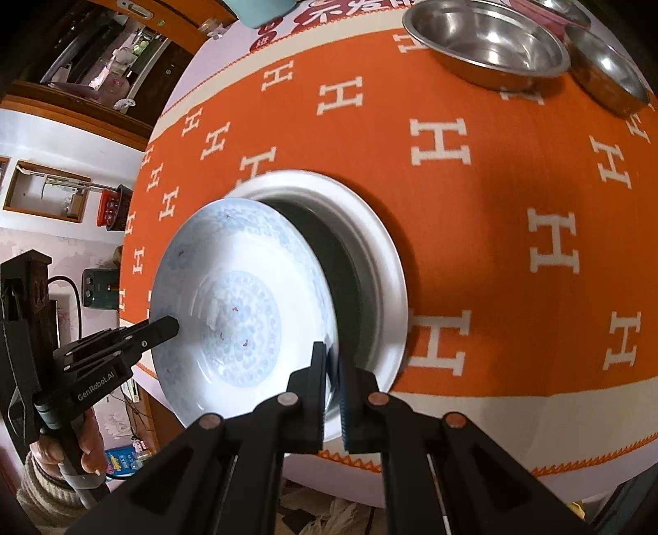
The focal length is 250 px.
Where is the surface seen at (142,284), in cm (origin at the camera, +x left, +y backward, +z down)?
(29.6, -31.6, 0.2)

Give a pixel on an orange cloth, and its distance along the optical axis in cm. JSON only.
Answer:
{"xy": [493, 198], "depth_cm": 14.0}

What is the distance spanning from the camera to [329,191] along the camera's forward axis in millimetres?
170

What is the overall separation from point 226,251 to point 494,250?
7.31 inches

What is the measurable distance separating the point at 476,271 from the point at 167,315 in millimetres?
236

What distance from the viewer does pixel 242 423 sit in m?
0.068

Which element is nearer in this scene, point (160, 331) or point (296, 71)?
point (160, 331)

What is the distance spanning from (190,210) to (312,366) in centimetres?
26.9

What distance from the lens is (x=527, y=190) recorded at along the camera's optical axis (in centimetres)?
12.8

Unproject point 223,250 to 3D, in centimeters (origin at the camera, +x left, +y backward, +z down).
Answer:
(7.8, -17.1, -2.4)

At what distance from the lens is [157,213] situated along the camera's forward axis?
1.022 feet

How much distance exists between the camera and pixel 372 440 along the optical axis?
0.064m

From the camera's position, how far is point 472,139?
0.145 metres

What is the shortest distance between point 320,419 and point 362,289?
0.316 ft

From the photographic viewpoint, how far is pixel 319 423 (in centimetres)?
6.8

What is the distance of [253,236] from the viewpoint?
15.7 centimetres

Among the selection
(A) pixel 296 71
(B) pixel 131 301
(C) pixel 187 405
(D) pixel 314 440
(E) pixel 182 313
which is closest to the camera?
(D) pixel 314 440

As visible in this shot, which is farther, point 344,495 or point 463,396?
point 344,495
